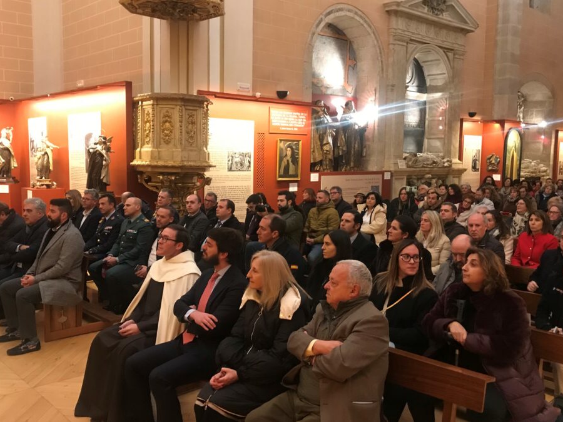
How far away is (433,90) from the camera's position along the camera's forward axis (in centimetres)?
1744

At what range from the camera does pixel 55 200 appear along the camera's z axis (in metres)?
5.80

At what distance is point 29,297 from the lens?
5.57 m

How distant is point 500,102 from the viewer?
18.7m

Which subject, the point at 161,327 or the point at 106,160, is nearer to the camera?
the point at 161,327

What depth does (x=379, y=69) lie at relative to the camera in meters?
14.8

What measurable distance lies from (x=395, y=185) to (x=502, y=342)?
12342mm

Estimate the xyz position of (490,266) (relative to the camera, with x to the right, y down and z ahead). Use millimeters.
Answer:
(1267, 337, 3326)

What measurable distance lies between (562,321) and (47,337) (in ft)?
16.3

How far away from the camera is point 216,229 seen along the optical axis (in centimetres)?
410

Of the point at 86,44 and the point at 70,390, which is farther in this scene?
the point at 86,44

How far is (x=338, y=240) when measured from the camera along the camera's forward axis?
4.67m

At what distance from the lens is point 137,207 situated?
261 inches

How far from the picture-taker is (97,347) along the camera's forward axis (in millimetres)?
4242

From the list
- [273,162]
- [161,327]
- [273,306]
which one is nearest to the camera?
[273,306]

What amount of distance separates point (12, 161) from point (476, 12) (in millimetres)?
14980

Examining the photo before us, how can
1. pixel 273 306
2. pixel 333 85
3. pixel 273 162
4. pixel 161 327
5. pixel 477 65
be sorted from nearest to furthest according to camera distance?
pixel 273 306
pixel 161 327
pixel 273 162
pixel 333 85
pixel 477 65

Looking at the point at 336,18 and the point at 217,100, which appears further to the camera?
the point at 336,18

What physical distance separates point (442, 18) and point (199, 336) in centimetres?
1490

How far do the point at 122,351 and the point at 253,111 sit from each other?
7.98m

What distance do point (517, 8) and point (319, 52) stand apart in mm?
8290

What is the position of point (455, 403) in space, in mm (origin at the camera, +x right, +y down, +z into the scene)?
(959, 1061, 3023)

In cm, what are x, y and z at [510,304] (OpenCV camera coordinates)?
(135, 55, 326)
